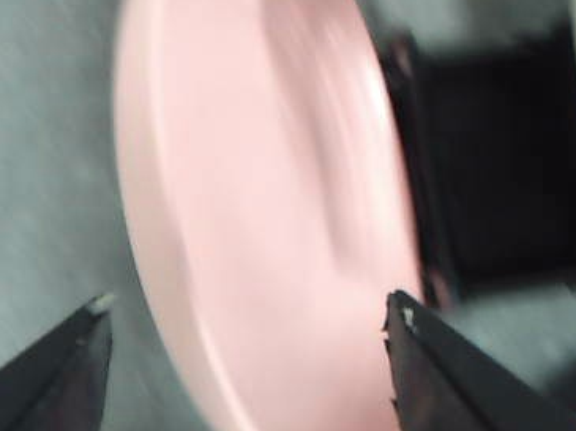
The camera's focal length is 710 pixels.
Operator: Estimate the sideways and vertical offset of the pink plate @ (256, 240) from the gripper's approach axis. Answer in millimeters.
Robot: right 1 millimeter; down 47 millimeters
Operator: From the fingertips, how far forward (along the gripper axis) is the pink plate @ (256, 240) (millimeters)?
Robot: 115 millimeters
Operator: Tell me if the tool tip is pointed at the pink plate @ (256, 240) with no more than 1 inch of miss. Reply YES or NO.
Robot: NO
